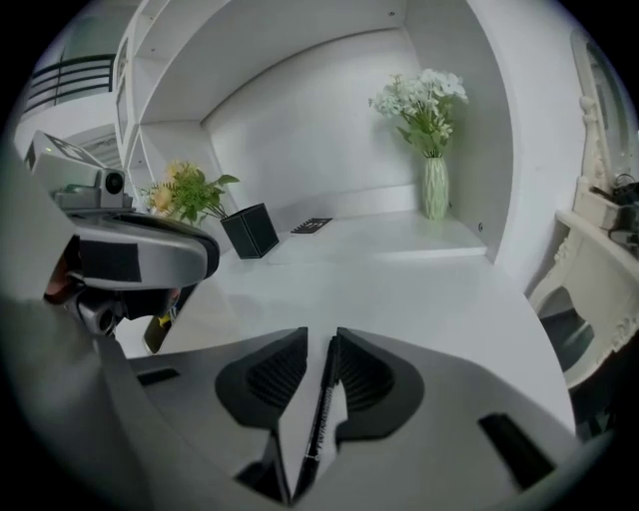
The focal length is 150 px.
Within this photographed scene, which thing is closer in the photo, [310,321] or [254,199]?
[310,321]

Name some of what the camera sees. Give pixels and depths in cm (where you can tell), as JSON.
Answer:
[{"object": "thin black pen", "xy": [320, 410]}, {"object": "white desk", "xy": [418, 288], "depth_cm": 16.8}, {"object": "pen holder", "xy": [250, 231], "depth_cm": 33.4}]

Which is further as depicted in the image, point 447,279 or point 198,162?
point 198,162

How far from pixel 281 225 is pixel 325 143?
0.964 ft

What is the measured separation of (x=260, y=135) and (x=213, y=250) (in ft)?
1.605

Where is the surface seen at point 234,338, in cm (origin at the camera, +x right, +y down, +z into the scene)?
(-11.9, 11.2, 17.0)

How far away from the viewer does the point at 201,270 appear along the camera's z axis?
0.220ft

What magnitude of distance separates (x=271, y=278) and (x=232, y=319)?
0.099m

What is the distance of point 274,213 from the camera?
0.496 meters

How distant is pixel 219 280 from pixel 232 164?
1.371 feet

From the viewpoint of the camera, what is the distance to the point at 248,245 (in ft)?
1.154

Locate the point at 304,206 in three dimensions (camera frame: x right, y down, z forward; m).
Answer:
(-0.058, -0.153, 0.450)

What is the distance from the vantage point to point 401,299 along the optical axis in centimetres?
16.3

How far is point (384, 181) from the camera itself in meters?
0.355

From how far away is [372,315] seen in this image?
158 mm

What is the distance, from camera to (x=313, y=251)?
0.292 m

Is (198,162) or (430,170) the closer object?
(430,170)

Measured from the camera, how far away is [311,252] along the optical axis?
0.290 metres
